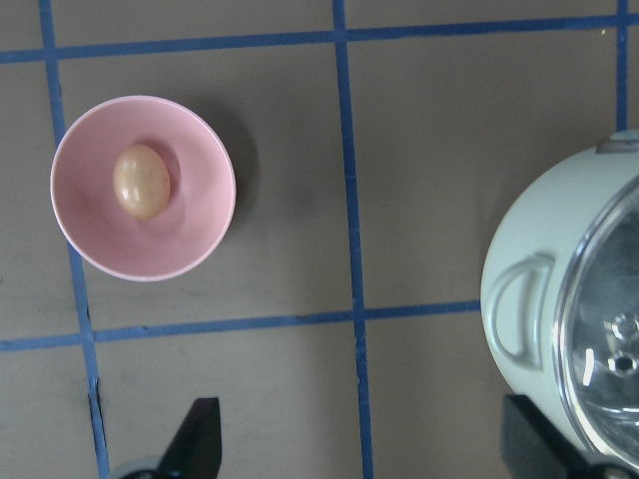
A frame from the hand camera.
Question: depth from camera for the spot at pixel (107,270)
A. 121 cm
B. 18 cm
C. 34 cm
D. 64 cm
Answer: C. 34 cm

Question: What's the range from the camera to the spot at pixel (185,129)?
A. 81 cm
B. 36 cm
C. 54 cm
D. 122 cm
Answer: B. 36 cm

Question: Tell me the distance from the camera to the spot at pixel (61,252).
A. 60 cm
B. 40 cm
C. 26 cm
Answer: B. 40 cm

